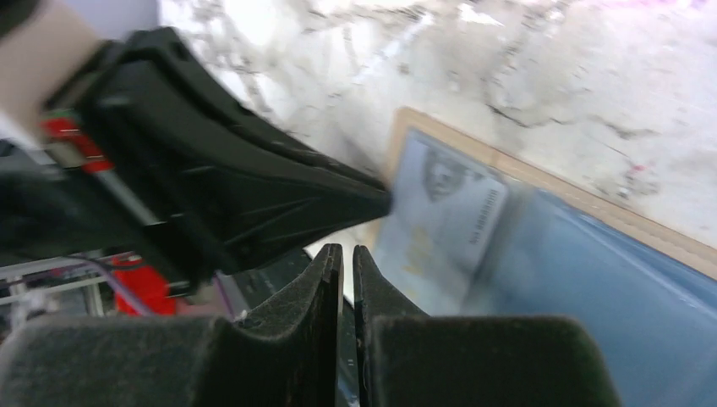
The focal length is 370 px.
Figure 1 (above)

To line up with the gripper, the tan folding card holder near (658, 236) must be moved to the left in this image.
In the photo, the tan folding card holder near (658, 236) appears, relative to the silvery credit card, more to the right.
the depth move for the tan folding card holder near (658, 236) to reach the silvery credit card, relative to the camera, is farther
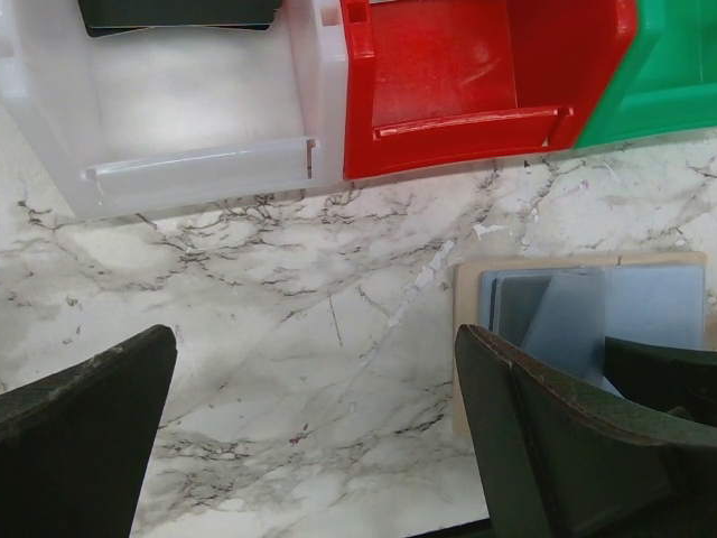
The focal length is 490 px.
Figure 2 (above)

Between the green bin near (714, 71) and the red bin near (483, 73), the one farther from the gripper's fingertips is the green bin.
